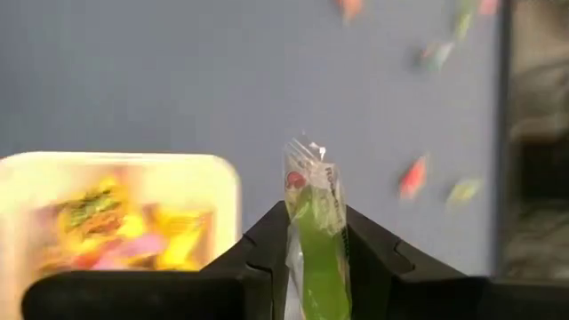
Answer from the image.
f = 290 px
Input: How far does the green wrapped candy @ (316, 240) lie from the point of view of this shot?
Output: around 8.3 cm
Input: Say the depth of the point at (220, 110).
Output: around 28.6 cm
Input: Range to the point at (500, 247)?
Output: around 53.8 cm
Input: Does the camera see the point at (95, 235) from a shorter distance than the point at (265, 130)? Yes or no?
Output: yes
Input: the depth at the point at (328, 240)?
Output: around 8.3 cm
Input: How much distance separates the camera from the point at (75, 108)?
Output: around 22.9 cm
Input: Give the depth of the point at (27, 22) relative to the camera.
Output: around 21.5 cm
